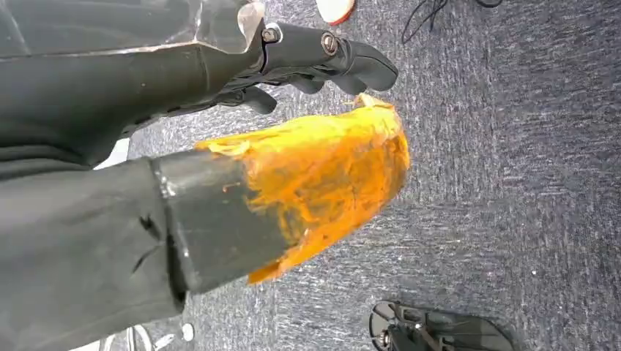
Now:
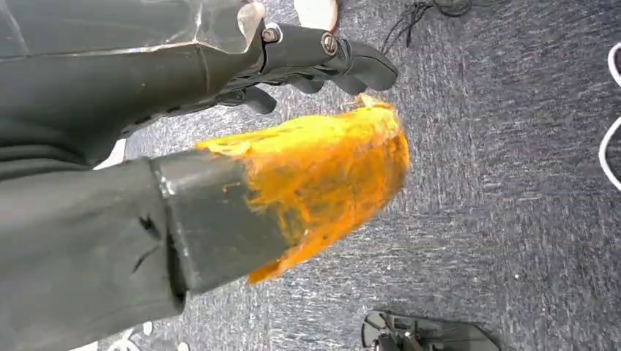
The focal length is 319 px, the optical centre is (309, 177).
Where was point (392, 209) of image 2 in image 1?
[406, 199]
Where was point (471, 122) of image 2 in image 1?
[493, 112]
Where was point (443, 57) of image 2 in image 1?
[467, 42]
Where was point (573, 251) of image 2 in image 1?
[596, 250]
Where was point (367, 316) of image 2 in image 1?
[375, 306]
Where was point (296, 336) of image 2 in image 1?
[301, 323]
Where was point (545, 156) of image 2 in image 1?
[572, 149]
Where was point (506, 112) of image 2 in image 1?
[532, 102]
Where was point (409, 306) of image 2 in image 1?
[420, 298]
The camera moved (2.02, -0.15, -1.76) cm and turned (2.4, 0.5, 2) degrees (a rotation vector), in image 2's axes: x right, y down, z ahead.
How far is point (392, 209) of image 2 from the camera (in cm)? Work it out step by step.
Same point in image 1: (406, 199)
Lens distortion: small
Corrected for the turn = (406, 199) rotated by (-2.4, -0.5, -2) degrees = (404, 209)
Parallax in x = 404 − 392 = 12 px
Pixels from centre = 404 − 309 = 95 px
Depth = (focal length × move right − pixels from centre × move ahead) / parallax = (319 × 2.02 − 95 × (-1.76)) / 12 = (644.38 − (-167.2)) / 12 = 811.58 / 12 = 67.6 cm
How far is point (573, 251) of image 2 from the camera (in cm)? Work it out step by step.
Same point in image 1: (596, 250)
Lens distortion: small
Corrected for the turn = (596, 250) rotated by (-2.4, -0.5, -2) degrees = (596, 253)
Parallax in x = 596 − 573 = 23 px
Pixels from centre = 596 − 309 = 287 px
Depth = (focal length × move right − pixels from centre × move ahead) / parallax = (319 × 2.02 − 287 × (-1.76)) / 23 = (644.38 − (-505.12)) / 23 = 1149.5 / 23 = 50.0 cm
